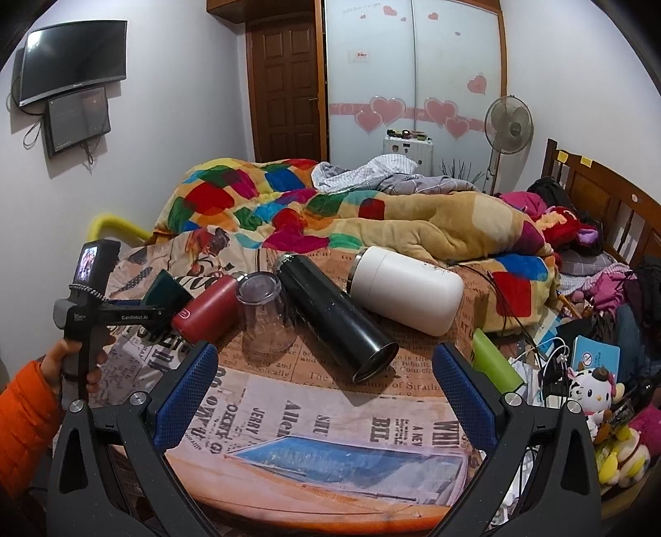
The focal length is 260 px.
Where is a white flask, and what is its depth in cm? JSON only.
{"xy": [407, 289], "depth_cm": 28.2}
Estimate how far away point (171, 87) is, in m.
1.265
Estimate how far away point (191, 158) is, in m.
1.744
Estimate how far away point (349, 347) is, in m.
0.249
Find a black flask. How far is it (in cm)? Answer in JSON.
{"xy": [335, 318], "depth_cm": 27.2}
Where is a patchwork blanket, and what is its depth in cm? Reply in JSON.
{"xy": [289, 207], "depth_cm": 80.9}
